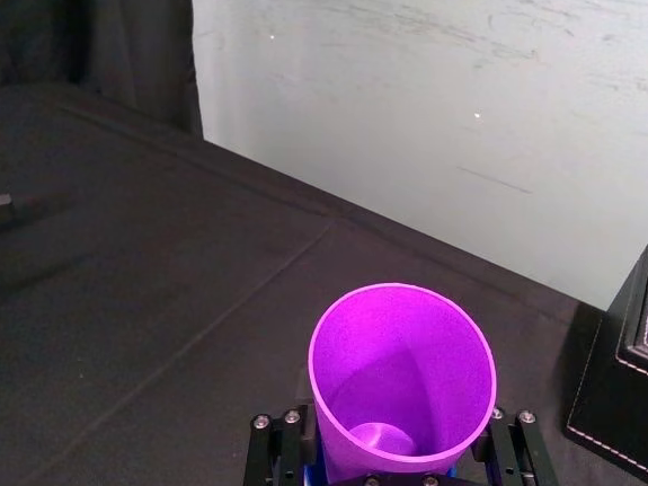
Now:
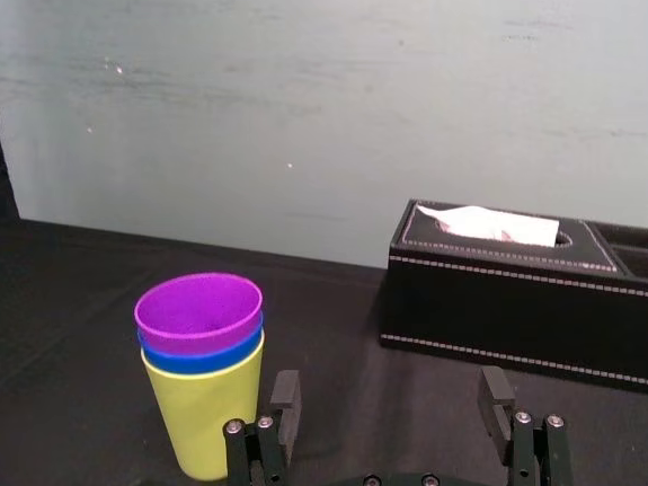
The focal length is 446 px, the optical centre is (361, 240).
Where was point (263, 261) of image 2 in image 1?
[433, 253]
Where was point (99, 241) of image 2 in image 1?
[268, 186]
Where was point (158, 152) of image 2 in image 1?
[335, 73]
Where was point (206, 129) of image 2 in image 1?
[391, 56]
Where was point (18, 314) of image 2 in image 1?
[190, 271]
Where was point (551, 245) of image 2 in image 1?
out of view
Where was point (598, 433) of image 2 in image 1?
out of view
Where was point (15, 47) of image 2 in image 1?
out of view
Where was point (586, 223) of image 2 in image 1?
out of view
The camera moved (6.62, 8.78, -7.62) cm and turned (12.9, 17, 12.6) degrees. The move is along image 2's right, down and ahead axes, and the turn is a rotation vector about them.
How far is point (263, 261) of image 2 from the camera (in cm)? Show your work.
Same point in image 1: (433, 253)
Lens distortion: small
With the camera's turn undone = (433, 253) rotated by (-12.9, -17, -12.6) degrees = (313, 354)
Disparity in y = 354 - 261 = 93 px
Pixels from centre = 354 - 240 = 114 px
Depth = (focal length · move down - pixels from centre · move ahead) / disparity = (446 · 8.78 - 114 · (-7.62)) / 93 = (3915.88 - (-868.68)) / 93 = 4784.56 / 93 = 51.4 cm
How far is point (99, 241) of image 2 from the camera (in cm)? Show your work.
Same point in image 1: (268, 186)
Lens distortion: small
With the camera's turn undone = (268, 186) rotated by (-12.9, -17, -12.6) degrees = (116, 327)
Disparity in y = 327 - 241 = 86 px
Pixels from centre = 327 - 240 = 87 px
Depth = (focal length · move down - pixels from centre · move ahead) / disparity = (446 · 8.78 - 87 · (-7.62)) / 86 = (3915.88 - (-662.94)) / 86 = 4578.82 / 86 = 53.2 cm
